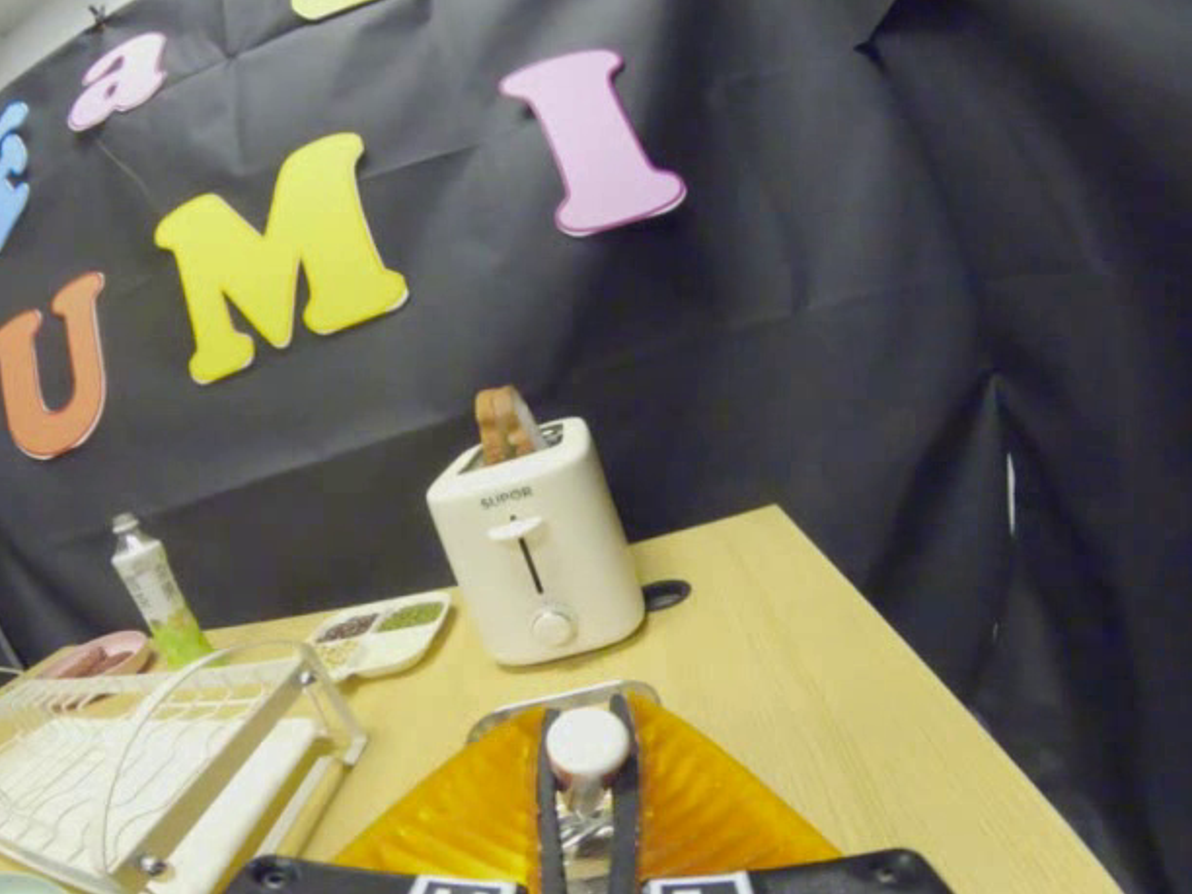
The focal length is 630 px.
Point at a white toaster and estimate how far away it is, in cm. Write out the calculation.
Position in the image: (524, 511)
Endpoints: (454, 574), (619, 520)
Size in the image = √((619 - 454)² + (574 - 520)²) = 174 px
Actual size ≈ 12.5 cm
Depth = focal length · actual size / size in the image = 630 · 12.5 / 174 = 45.3 cm
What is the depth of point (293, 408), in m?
0.767
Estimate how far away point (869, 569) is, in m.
0.792
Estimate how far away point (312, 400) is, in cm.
76.6
